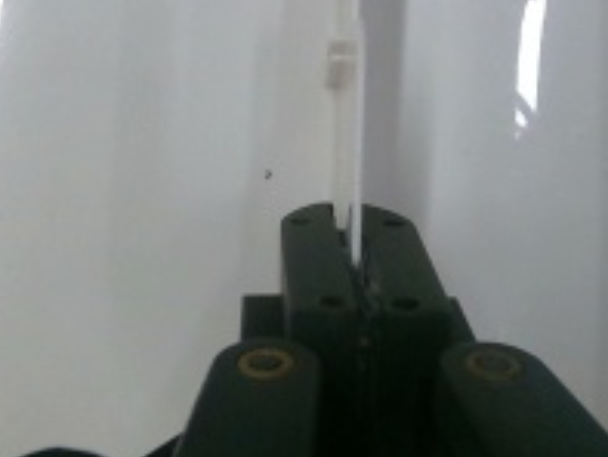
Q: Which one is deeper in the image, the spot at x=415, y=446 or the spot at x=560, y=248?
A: spot at x=560, y=248
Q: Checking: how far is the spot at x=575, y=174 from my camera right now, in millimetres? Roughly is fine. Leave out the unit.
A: 184
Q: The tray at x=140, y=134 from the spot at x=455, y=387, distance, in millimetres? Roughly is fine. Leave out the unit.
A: 134
